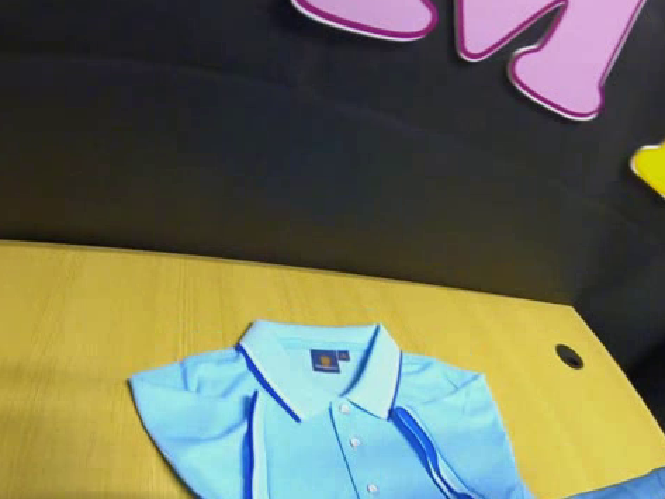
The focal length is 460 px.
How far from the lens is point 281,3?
0.282 m

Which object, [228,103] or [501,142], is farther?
[501,142]

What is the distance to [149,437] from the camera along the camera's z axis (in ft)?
0.963

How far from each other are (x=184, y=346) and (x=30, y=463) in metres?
0.188

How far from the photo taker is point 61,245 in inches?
18.19

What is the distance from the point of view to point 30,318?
35.6 centimetres

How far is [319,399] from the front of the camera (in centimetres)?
38.1

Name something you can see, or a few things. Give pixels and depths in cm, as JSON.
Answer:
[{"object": "shirt", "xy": [350, 450], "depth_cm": 34.2}]

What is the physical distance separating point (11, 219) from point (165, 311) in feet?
0.673

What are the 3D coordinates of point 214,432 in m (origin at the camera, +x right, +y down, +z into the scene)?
(-0.089, 0.156, 0.312)

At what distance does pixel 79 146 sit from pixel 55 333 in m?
0.192

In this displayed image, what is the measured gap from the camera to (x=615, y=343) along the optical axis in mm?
780

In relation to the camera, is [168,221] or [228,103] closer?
[228,103]

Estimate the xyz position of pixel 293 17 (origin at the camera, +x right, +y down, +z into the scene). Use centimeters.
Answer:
(-2.2, -19.6, 29.3)

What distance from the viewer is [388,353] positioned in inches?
18.18

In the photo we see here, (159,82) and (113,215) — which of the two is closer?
(159,82)

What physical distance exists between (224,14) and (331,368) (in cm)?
36.4

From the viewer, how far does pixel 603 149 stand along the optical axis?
1.554ft
